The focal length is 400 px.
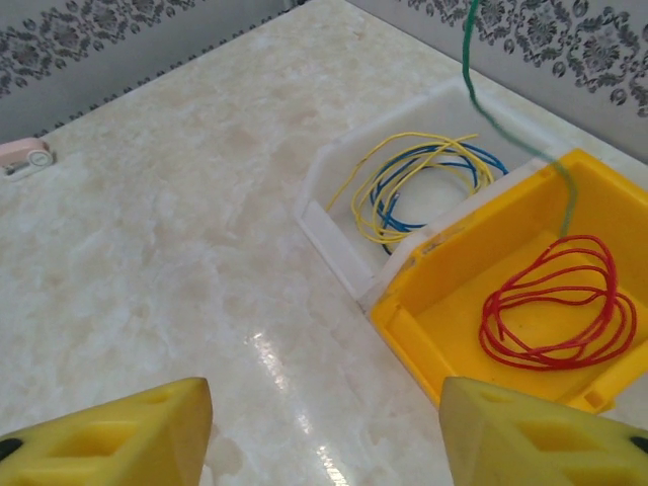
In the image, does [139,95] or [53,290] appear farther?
[139,95]

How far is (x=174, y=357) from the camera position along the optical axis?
0.325 m

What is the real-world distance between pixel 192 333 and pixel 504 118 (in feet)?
1.001

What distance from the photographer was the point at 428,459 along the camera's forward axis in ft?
0.833

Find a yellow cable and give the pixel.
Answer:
(405, 162)

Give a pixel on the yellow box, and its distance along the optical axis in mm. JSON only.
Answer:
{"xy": [425, 294], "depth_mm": 284}

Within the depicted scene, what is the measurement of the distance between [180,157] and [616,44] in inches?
17.26

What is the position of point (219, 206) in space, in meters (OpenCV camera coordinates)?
(-0.109, -0.043, 0.414)

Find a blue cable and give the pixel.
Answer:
(491, 162)

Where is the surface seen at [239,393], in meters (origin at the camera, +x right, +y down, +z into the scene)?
(-0.064, 0.110, 0.300)

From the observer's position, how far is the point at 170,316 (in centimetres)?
34.9

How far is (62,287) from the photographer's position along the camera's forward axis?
39.0 cm

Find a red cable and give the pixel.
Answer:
(557, 304)

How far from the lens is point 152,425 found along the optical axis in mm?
68

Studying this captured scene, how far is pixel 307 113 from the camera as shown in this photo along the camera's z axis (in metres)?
0.473

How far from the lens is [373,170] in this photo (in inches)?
13.60

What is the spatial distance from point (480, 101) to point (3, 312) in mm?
480

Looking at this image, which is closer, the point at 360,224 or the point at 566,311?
the point at 566,311

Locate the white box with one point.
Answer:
[339, 228]

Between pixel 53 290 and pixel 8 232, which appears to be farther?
pixel 8 232

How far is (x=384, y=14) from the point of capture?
1.800 feet

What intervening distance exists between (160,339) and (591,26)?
0.449m
